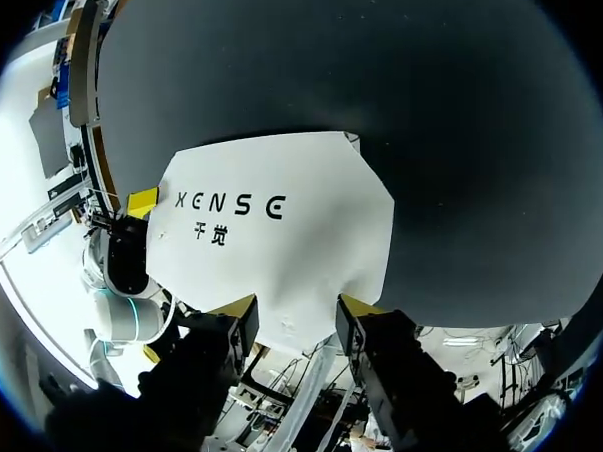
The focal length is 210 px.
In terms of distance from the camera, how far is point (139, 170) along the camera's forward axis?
33.0 cm

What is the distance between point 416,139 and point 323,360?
102.7 centimetres

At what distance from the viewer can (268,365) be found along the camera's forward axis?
8.741 feet

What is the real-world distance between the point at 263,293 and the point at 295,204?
0.064 meters

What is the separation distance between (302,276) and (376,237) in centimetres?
5.3

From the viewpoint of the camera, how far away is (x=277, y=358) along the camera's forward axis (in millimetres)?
2362

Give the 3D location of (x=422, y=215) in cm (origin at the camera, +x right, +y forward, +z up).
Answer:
(10.6, 16.4, 0.9)

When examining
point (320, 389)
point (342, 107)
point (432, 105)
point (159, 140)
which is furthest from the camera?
point (320, 389)

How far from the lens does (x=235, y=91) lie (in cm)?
17.8

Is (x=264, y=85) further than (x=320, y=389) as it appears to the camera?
No

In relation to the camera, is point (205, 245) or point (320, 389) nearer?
point (205, 245)

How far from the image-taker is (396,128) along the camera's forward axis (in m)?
0.141

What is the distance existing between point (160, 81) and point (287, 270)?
326mm

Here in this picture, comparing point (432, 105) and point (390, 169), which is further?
point (390, 169)

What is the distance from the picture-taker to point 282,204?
14.3cm

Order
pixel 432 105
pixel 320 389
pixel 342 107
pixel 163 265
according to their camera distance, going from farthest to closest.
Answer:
pixel 320 389, pixel 163 265, pixel 342 107, pixel 432 105

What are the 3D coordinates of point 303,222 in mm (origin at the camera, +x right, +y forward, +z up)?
(1, 136, 2)

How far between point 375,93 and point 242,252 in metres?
0.159

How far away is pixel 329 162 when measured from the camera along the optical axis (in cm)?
13.6

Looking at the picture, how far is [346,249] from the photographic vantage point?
128mm

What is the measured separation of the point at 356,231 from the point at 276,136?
95 mm

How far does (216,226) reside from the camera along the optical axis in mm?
163

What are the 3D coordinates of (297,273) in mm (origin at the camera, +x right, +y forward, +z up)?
(-3, 131, -30)
